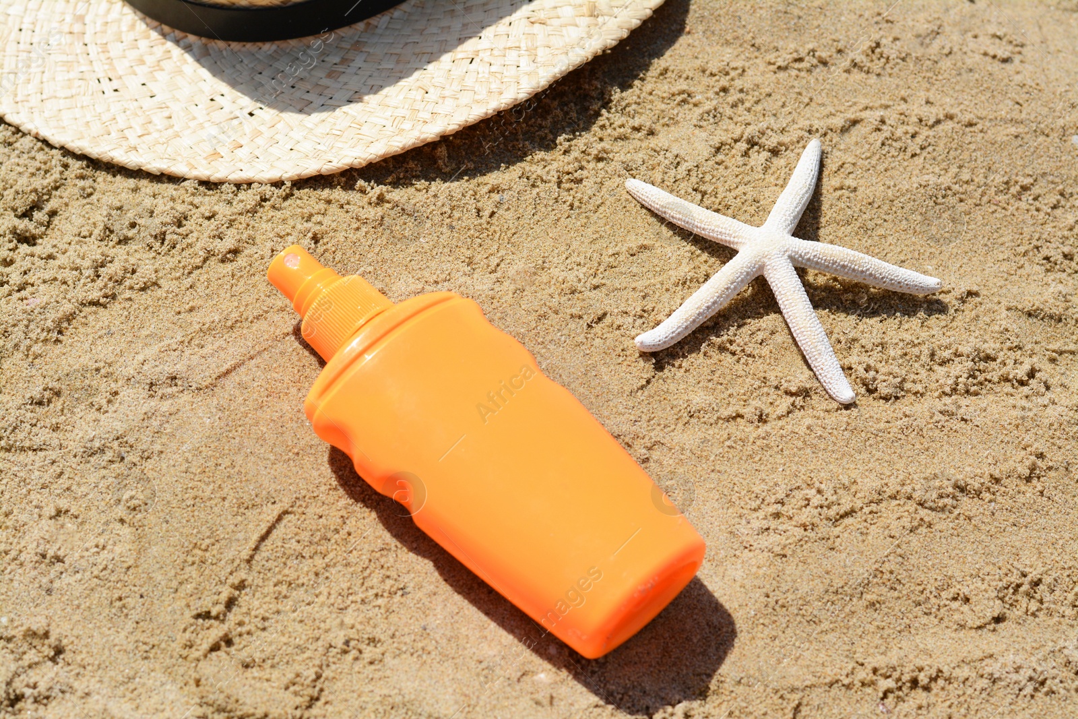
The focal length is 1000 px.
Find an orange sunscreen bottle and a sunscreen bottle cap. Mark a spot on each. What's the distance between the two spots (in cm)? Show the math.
Orange sunscreen bottle: at (488, 456), depth ≈ 31.2 cm
Sunscreen bottle cap: at (323, 298), depth ≈ 33.9 cm
Difference across the image ≈ 7.6 cm
Depth difference = 33.9 − 31.2 = 2.7 cm
Distance = √(difference across the image² + depth difference²) = √(7.6² + 2.7²) = 8.1 cm
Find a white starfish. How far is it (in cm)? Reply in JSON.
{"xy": [774, 267], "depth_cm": 40.2}
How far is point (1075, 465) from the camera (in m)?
0.38
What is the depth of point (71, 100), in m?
0.41
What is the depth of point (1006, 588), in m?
0.36
